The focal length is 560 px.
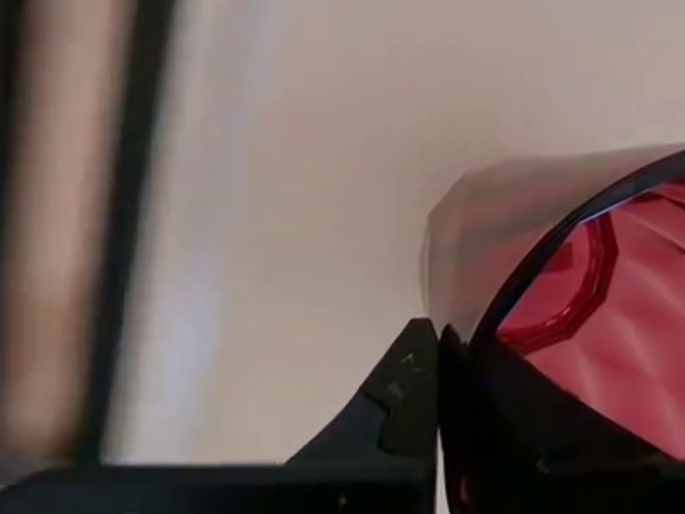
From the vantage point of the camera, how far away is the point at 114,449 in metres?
0.244

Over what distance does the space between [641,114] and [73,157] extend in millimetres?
210

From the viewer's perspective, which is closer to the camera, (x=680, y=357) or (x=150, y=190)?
(x=680, y=357)

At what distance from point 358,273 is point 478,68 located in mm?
90

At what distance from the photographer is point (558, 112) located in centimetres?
19.9

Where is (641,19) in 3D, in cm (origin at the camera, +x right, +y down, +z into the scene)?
(10.6, -8.4, 18.7)

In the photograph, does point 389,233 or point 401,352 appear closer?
point 401,352

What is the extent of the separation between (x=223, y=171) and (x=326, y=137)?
0.129 ft

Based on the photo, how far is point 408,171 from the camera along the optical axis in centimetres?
20.9

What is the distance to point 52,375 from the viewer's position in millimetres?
236

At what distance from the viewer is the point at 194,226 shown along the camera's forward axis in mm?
204

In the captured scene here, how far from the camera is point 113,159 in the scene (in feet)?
0.662

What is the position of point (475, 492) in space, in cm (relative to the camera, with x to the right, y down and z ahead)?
(1.9, 3.3, 7.8)

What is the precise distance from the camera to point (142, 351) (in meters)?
0.224

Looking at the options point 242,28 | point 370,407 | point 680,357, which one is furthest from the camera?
point 242,28

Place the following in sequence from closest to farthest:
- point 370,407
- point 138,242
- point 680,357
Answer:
point 370,407
point 680,357
point 138,242

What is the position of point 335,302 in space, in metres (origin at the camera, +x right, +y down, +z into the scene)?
(-0.002, 0.018, 0.228)

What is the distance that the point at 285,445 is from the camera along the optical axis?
249mm

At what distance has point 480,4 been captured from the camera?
0.190 metres

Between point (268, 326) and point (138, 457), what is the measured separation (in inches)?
3.23

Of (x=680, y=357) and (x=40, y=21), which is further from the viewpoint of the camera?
(x=40, y=21)

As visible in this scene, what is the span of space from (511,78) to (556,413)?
0.161 m

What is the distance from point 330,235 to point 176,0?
9.6 cm
